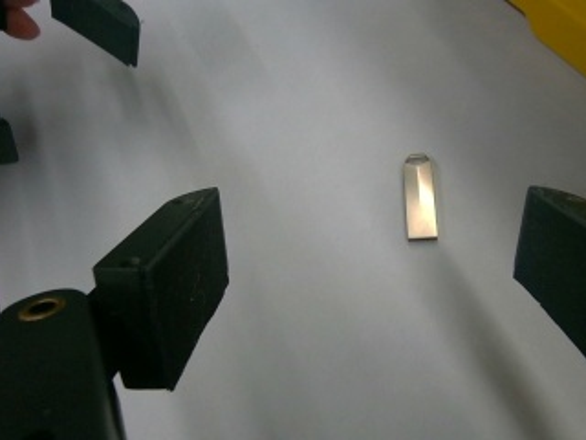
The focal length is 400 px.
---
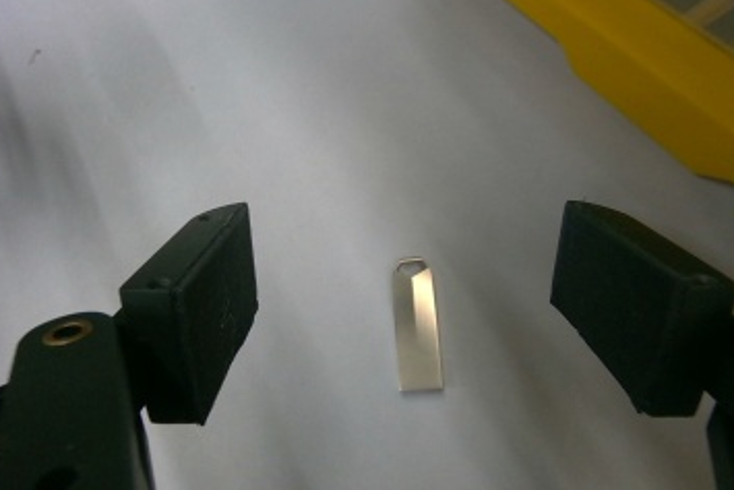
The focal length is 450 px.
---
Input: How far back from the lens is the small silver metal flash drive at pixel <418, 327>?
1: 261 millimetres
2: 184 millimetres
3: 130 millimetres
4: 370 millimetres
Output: 3
